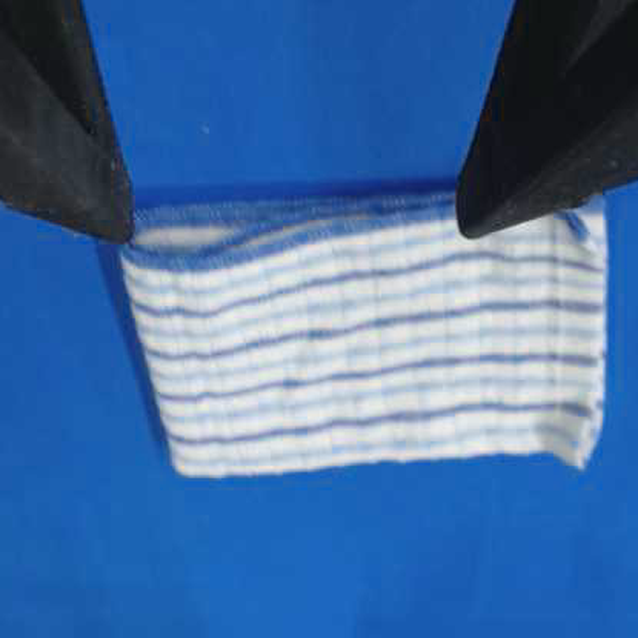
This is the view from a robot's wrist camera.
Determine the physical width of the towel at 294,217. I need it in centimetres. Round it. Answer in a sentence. It measures about 18 centimetres.
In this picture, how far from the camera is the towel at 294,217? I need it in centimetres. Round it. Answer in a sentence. The camera is 35 centimetres from the towel at 294,217.
